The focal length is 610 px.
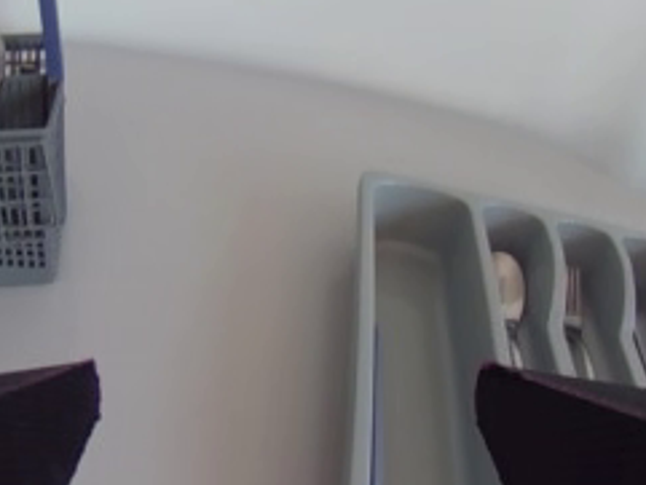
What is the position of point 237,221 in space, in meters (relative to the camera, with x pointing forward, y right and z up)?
(0.473, -0.067, 0.017)

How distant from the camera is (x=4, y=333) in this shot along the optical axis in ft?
1.112

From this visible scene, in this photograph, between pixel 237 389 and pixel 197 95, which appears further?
pixel 197 95

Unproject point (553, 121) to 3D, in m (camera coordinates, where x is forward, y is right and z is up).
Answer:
(0.733, 0.296, 0.152)

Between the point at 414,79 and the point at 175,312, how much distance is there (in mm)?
448

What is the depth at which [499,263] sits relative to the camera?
0.453m

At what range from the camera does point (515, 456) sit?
9.8 cm

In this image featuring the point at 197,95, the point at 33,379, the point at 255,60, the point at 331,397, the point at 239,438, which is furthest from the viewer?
the point at 255,60

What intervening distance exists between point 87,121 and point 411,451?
0.414m

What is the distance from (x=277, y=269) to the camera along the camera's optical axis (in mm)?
440

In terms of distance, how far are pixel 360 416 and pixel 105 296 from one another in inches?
7.53

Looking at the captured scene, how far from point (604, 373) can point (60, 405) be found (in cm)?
40.9

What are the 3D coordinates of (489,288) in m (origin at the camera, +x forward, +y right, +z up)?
(0.383, 0.107, -0.030)

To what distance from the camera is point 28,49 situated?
1.306 feet

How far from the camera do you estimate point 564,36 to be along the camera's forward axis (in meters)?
0.660

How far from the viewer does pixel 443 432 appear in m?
0.355

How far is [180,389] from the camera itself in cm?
34.2

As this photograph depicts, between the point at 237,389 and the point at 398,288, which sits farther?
the point at 398,288

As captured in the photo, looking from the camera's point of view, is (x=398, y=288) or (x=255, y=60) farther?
(x=255, y=60)

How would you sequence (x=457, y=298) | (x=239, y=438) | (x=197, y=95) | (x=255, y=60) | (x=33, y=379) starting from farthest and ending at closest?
(x=255, y=60)
(x=197, y=95)
(x=457, y=298)
(x=239, y=438)
(x=33, y=379)

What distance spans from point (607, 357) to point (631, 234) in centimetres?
11.7

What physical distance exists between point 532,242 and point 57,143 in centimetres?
35.0

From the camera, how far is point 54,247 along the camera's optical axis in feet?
1.187
